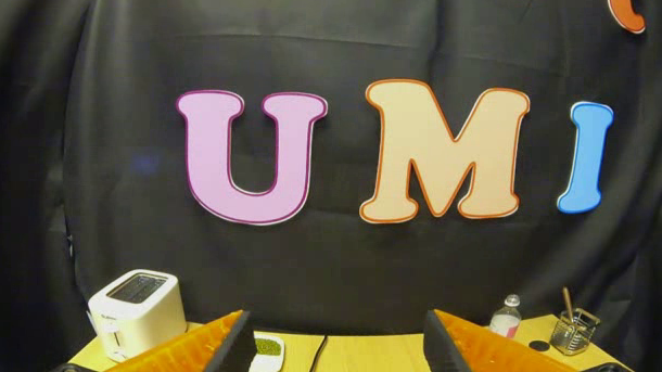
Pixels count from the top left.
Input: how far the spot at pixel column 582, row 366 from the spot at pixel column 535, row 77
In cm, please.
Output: Best guess: 74.2cm.
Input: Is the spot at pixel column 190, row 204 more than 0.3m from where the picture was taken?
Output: yes
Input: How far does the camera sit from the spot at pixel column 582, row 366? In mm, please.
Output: Approximately 515mm.
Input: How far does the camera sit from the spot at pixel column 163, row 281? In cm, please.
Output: 64.3cm, roughly.
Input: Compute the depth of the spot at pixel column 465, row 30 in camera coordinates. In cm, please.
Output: I'd say 61.0cm.
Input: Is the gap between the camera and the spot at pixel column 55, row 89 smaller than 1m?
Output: yes
